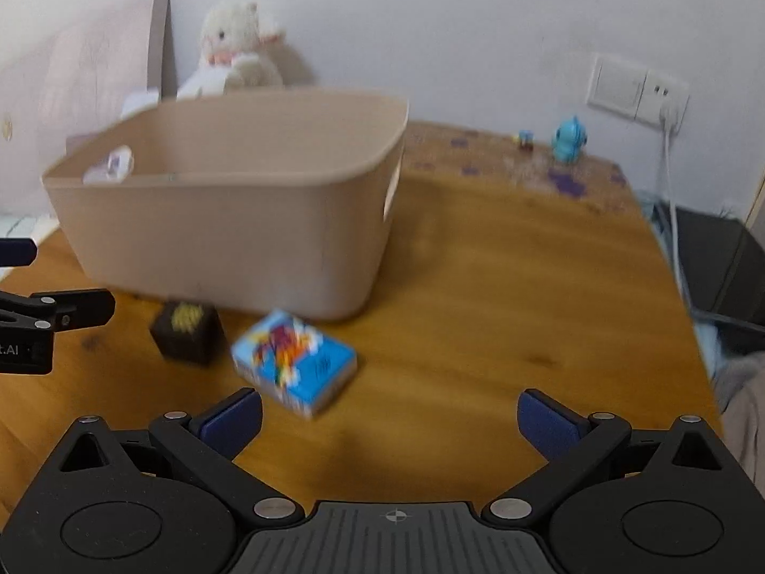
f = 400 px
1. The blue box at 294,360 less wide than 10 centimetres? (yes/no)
Yes.
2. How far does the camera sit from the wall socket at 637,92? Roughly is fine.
49 centimetres.
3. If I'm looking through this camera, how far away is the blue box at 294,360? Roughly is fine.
23 centimetres.
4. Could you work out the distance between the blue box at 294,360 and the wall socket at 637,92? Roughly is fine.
63 centimetres.
